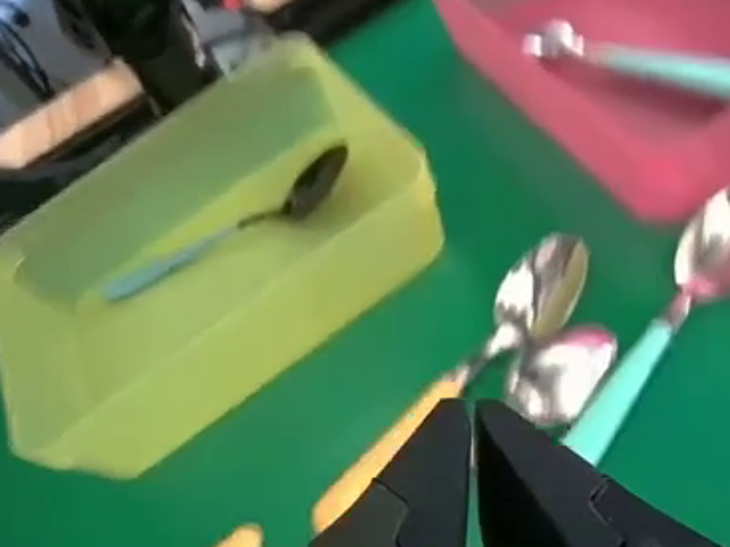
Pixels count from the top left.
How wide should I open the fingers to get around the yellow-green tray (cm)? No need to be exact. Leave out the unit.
25
